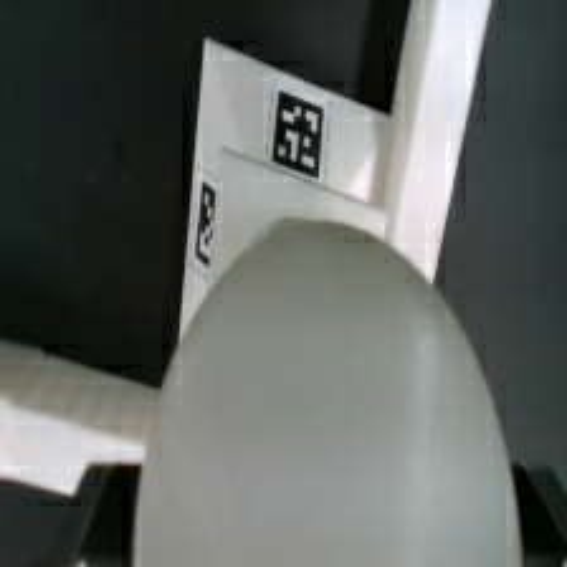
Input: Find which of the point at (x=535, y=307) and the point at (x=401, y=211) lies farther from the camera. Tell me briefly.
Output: The point at (x=535, y=307) is deeper.
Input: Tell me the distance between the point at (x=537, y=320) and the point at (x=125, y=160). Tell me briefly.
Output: 21.2 centimeters or so.
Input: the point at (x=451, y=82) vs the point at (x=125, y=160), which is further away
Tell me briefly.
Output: the point at (x=125, y=160)
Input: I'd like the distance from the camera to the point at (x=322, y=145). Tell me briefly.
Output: 17.5 centimeters or so.
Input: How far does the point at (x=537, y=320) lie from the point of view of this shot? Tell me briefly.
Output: Roughly 21.1 centimeters.
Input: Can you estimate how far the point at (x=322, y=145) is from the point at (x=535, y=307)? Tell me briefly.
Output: approx 12.6 centimeters
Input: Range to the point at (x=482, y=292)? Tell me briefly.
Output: The camera is 20.6 centimeters from the point at (x=482, y=292).
